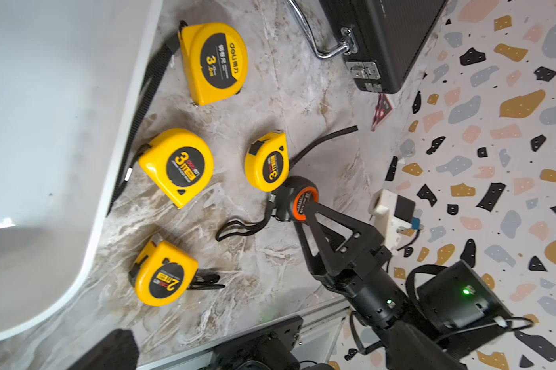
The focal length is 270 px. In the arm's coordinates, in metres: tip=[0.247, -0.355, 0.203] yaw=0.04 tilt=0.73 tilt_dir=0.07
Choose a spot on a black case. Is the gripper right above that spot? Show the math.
Black case: pixel (402, 4)
Spot straight below the gripper: (116, 181)
Error right in the picture: about 0.301 m
Error up in the picture: about 0.131 m
Picture right, in the arm's axes = (cos(yaw), sin(yaw)) = (cos(0.04), sin(0.04)) = (0.999, 0.040)
Picture up, in the arm's axes = (-sin(yaw), cos(yaw)) = (-0.040, 0.999)
Move = error right * picture right + error up * picture up = 0.301 * (0.999, 0.040) + 0.131 * (-0.040, 0.999) = (0.295, 0.143) m
Goal = tip + move = (0.247, -0.355) + (0.295, 0.143) = (0.542, -0.212) m
Length of the move = sqrt(0.295^2 + 0.143^2) = 0.328 m
Lined up (within 0.02 m)? 0.328 >= 0.02, so no
